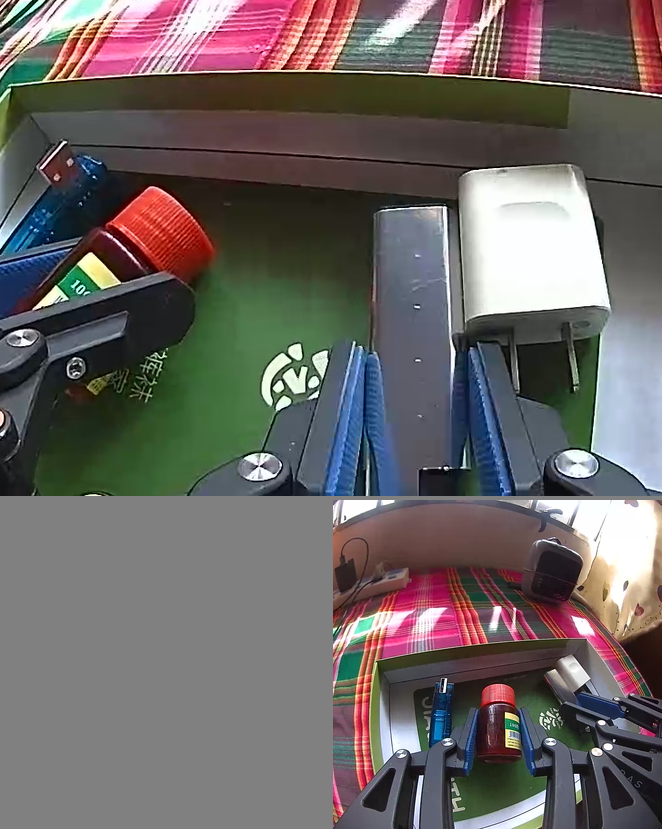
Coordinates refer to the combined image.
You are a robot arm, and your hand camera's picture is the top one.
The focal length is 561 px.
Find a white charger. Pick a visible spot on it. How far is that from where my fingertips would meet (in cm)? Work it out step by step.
Where the fingertips would meet: pixel (413, 373), depth ≈ 12.9 cm
White charger: pixel (532, 245), depth ≈ 12.4 cm
Ahead = object depth − fingertip depth = 12.4 − 12.9 = -0.5 cm
Right of the fingertips ≈ 2.7 cm
Down from the fingertips ≈ -3.1 cm
Distance = √(ahead² + right² + down²) = √((-0.5)² + 2.7² + (-3.1)²) = 4.1 cm
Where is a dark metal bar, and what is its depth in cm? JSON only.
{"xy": [413, 318], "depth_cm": 12.5}
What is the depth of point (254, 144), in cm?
17.0
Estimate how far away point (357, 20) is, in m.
0.22
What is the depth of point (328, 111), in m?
0.15
